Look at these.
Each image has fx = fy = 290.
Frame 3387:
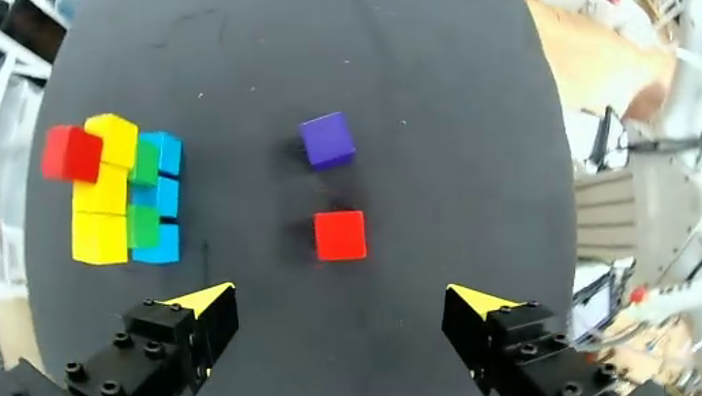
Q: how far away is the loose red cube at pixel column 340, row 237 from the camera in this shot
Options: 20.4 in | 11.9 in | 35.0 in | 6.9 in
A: 6.9 in
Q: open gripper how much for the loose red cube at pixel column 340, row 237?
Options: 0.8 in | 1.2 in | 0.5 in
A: 1.2 in
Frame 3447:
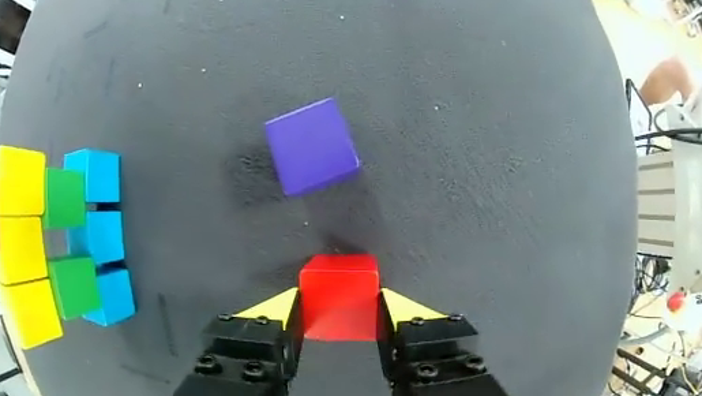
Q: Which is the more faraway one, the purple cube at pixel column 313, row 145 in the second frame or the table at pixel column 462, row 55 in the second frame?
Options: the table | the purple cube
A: the table
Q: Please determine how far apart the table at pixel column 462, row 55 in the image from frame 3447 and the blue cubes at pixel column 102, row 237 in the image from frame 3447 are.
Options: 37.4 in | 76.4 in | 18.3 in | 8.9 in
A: 8.9 in
